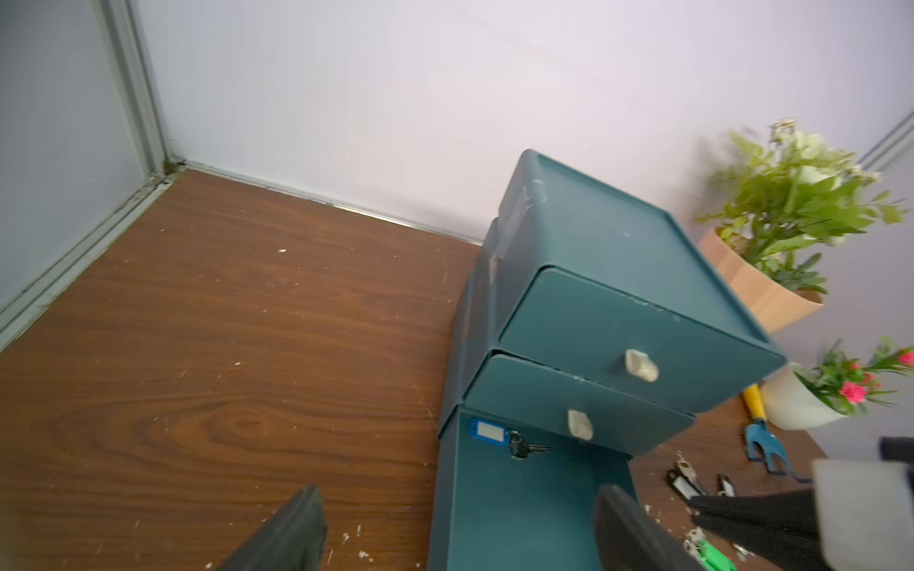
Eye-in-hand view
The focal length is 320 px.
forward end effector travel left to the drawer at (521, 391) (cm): 13.9
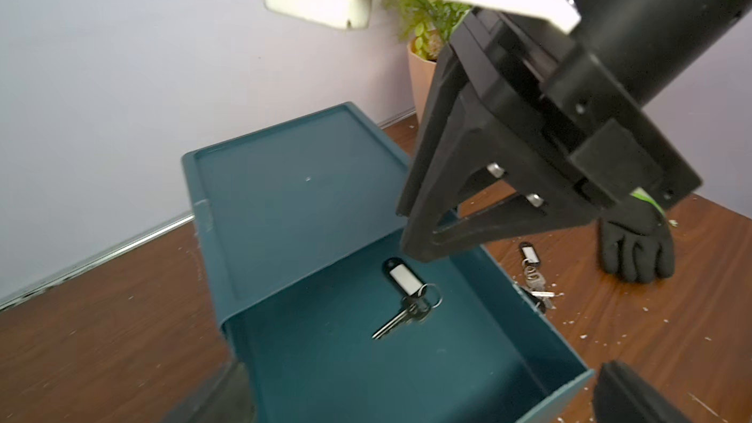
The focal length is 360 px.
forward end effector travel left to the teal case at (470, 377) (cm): 11.1
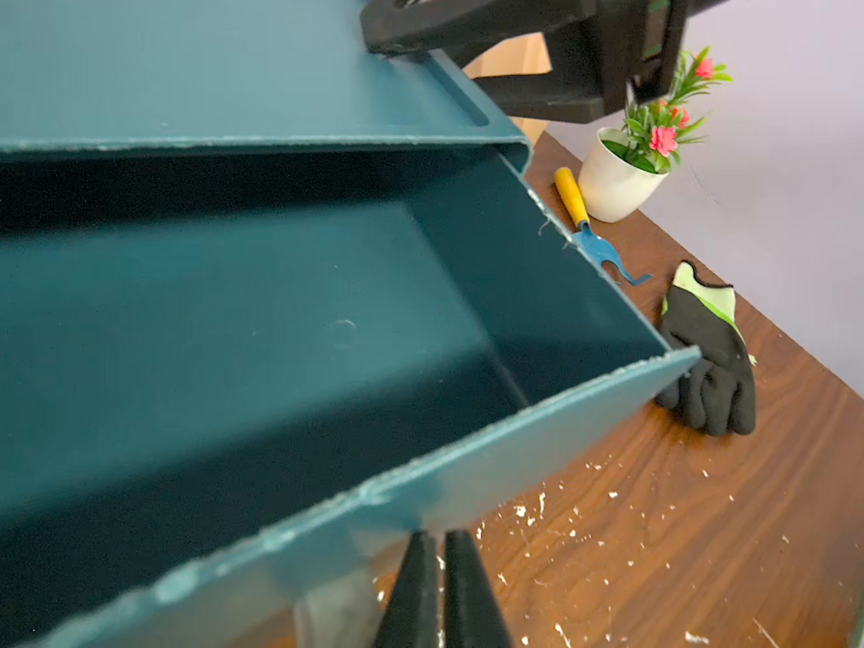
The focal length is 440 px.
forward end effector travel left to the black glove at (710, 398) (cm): 25.2
